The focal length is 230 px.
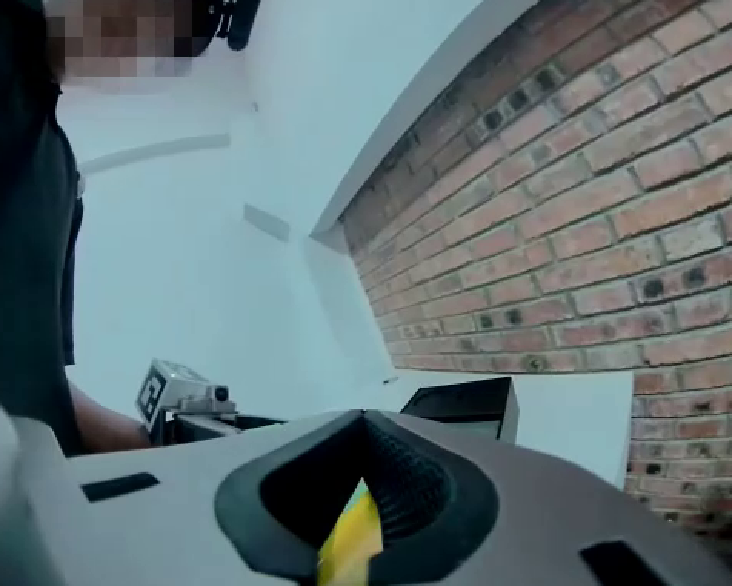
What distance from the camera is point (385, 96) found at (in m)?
0.42

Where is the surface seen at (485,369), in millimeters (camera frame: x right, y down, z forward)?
(333, 214, 587)

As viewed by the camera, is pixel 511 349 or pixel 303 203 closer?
pixel 511 349

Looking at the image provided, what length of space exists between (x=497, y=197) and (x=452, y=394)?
16.62 inches

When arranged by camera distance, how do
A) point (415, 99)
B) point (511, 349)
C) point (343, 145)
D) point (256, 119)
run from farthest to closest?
1. point (256, 119)
2. point (343, 145)
3. point (511, 349)
4. point (415, 99)

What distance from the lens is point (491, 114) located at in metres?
0.39

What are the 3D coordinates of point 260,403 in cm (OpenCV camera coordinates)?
(-40.7, 42.4, 79.8)

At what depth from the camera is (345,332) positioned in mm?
943

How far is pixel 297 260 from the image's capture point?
3.237 feet

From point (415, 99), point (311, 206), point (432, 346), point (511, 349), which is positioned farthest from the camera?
point (311, 206)

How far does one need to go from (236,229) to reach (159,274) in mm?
382

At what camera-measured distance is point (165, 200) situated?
2.759 ft

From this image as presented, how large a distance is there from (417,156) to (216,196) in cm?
92.3

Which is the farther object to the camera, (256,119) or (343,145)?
(256,119)

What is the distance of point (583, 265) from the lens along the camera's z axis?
33.5 cm

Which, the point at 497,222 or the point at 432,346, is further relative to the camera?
the point at 432,346

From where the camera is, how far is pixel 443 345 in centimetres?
70.1

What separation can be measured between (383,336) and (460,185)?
0.67 m

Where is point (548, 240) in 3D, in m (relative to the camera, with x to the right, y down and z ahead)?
(0.357, -0.105, 0.383)

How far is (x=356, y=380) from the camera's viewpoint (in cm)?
91.4

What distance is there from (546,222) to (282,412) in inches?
39.72

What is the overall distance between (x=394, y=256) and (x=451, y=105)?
0.47m

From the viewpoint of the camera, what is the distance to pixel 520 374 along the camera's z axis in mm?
495
